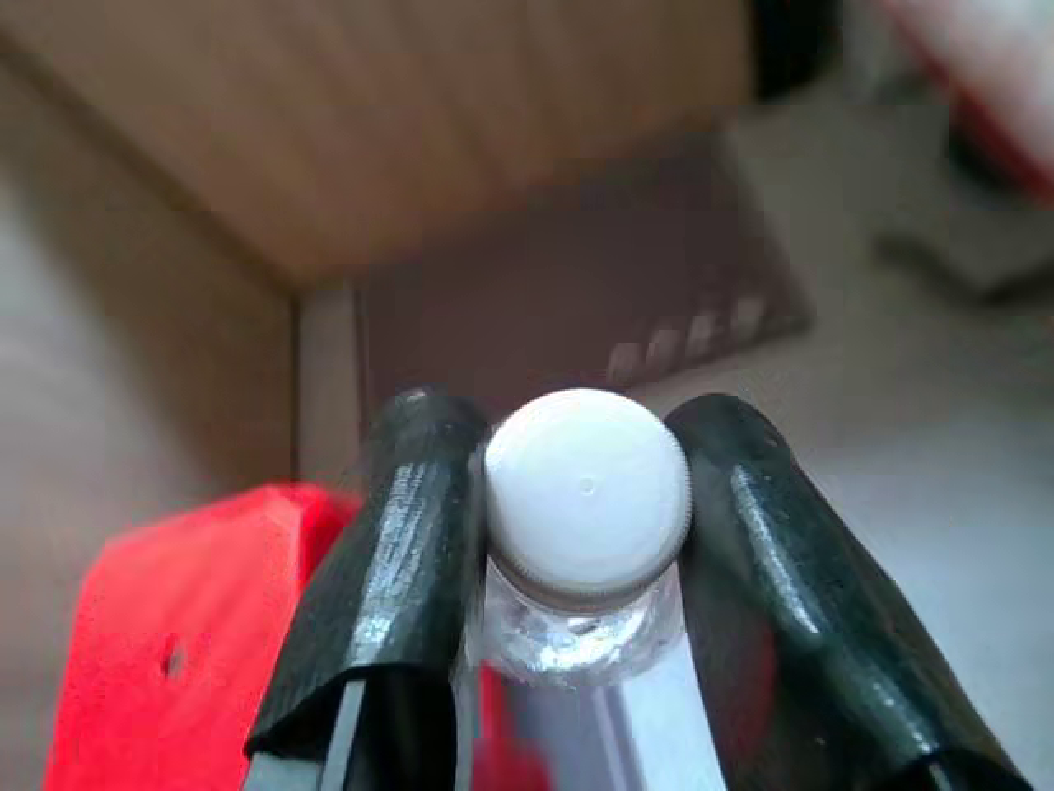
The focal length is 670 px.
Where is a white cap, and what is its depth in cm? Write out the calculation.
Position in the image: (587, 470)
Opposite edges: (581, 389), (595, 609)
Span in pixels = sqrt((595 - 581)**2 + (609 - 389)**2) = 220 px
Real span ~ 2.7 cm
Depth = focal length * real span / span in pixels = 670 * 2.7 / 220 = 8.2 cm
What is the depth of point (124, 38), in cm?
87.8
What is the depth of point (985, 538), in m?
0.811
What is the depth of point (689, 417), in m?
0.089
